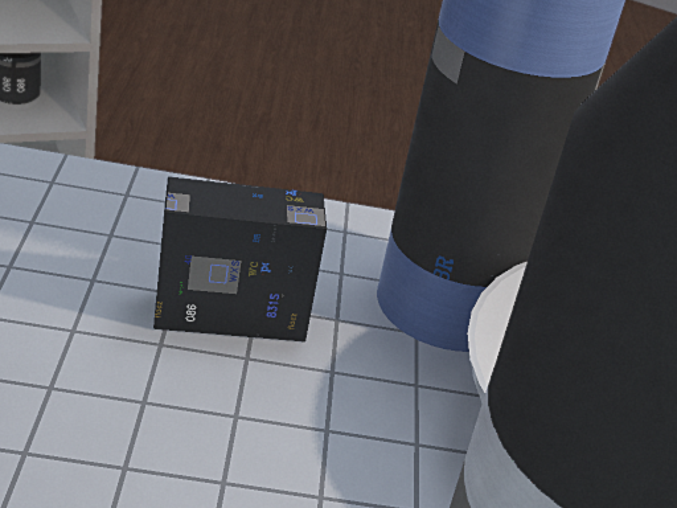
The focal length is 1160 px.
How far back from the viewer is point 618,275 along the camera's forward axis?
0.237 m

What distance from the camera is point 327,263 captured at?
0.609 meters

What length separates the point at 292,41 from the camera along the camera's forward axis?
258.2 cm

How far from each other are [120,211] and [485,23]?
23.6 centimetres

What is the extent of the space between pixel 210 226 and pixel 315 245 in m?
0.047

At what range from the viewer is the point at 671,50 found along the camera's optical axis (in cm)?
23.7

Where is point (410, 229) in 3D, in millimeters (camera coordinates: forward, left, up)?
(546, -34, 12)

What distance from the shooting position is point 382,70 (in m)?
2.537

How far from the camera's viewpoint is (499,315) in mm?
526

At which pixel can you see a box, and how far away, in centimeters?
(238, 259), 52.1 centimeters

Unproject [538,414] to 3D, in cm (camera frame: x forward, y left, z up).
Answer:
(26.7, -4.7, -3.7)

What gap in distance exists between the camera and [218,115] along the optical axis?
7.372 ft

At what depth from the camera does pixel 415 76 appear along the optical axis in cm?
254.4
